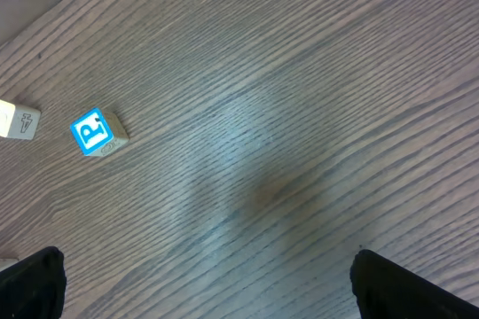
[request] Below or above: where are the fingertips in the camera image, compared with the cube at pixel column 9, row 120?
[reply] Below
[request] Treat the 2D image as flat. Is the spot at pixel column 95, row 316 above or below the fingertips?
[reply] Below
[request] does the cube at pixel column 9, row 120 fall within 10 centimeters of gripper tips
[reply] No
